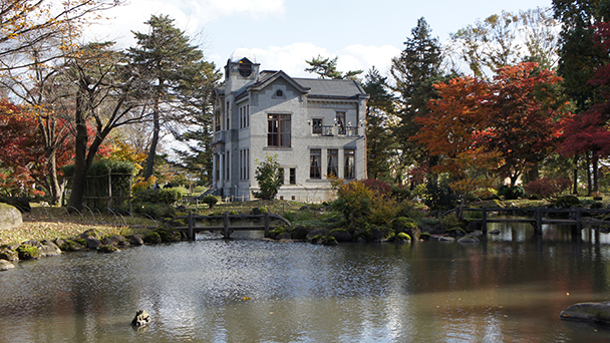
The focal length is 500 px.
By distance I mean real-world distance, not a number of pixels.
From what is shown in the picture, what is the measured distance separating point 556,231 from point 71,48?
20.0m

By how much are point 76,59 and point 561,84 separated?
20.4 metres

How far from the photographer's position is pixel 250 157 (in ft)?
109

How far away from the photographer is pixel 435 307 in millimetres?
8820

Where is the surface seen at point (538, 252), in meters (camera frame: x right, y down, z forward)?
(7.04, 2.44, 15.20)

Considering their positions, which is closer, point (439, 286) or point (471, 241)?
point (439, 286)

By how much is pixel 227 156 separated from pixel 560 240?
24014mm

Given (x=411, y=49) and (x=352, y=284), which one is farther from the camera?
(x=411, y=49)

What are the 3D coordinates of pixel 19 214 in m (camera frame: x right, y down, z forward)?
(-9.87, 1.47, 17.42)

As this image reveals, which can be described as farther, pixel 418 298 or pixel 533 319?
pixel 418 298

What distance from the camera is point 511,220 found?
19.1 metres

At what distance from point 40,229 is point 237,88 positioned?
20518mm

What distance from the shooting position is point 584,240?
703 inches

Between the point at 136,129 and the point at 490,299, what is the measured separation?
109ft

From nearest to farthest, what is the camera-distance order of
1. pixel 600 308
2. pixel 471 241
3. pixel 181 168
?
pixel 600 308 < pixel 471 241 < pixel 181 168

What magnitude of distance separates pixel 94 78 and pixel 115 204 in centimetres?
575

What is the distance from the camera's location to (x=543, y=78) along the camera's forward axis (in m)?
28.3

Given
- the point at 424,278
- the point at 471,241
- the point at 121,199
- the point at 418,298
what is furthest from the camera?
the point at 121,199

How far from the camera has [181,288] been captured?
34.5ft

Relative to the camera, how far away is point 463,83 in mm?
30547

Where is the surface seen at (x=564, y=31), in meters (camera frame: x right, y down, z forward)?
(11.27, -6.08, 21.89)

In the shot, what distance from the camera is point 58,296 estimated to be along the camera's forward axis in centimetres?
984

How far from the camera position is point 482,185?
20906 millimetres
